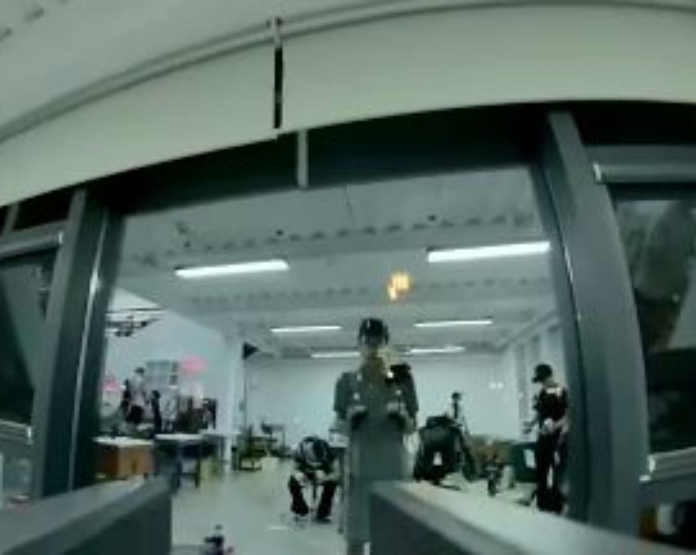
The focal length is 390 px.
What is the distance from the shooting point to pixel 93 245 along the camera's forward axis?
4.262ft

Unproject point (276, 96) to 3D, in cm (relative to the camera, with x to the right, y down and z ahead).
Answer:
(-21.9, -60.2, 120.8)

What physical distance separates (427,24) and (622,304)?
1030 mm

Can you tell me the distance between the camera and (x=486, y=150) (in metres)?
1.36

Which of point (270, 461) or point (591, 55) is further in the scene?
point (270, 461)

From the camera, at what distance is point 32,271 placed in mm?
1290

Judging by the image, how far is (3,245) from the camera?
1.28 metres

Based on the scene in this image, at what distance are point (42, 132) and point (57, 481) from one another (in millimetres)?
1554

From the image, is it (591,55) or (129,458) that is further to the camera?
(129,458)

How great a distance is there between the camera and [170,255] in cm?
393.4

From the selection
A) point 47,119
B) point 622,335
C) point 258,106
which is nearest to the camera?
point 622,335

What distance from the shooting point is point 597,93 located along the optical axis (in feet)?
3.40

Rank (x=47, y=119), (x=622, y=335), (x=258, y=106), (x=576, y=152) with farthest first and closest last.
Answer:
1. (x=47, y=119)
2. (x=258, y=106)
3. (x=576, y=152)
4. (x=622, y=335)

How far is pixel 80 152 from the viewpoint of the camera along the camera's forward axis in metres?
1.30

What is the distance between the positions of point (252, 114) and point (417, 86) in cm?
52.1

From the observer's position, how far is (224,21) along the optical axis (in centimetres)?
124.6

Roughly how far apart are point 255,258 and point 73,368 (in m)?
2.82

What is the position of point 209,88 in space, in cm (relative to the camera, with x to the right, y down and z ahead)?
(-47.7, -69.6, 127.3)

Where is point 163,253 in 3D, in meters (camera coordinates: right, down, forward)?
(-2.010, -0.290, 3.919)

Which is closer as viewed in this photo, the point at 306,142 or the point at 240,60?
the point at 240,60

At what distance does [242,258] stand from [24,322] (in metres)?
2.75

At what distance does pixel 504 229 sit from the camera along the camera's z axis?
3616mm

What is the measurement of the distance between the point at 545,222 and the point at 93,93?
182.5 centimetres
